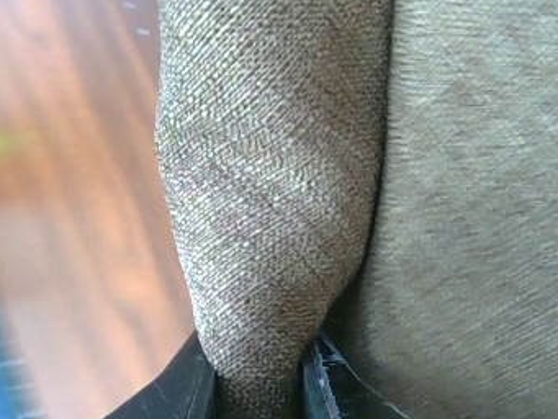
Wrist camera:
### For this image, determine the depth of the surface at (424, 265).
Around 115mm.

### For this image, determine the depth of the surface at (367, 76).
Around 111mm.

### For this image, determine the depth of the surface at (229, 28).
Around 105mm.

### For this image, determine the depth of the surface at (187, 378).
Around 106mm.

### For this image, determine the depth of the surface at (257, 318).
Around 113mm.

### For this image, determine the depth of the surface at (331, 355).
Around 118mm.

